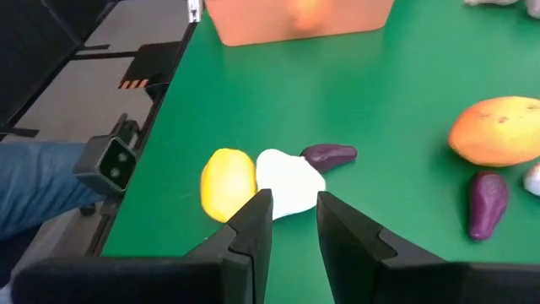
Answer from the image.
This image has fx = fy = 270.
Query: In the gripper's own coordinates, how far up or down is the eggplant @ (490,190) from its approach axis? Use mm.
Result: Down by 45 millimeters.
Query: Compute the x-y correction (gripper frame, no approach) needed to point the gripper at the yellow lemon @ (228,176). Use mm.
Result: Left by 44 millimeters, down by 38 millimeters.
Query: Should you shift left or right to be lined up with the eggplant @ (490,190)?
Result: Right.
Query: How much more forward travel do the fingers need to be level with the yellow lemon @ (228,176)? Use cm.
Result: 10.1 centimeters.
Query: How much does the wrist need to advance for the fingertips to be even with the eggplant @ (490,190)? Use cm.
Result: 9.1 centimeters.
